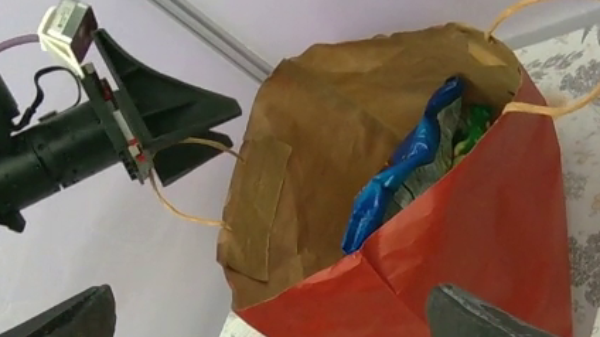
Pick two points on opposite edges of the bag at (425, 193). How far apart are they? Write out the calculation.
Actual size ≈ 27.9 cm
Edges: (241, 153), (565, 225)
Size in pixels = √((565 - 241)² + (225 - 153)²) = 332 px
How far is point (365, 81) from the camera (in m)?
0.537
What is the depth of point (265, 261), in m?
0.474
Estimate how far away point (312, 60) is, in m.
0.518
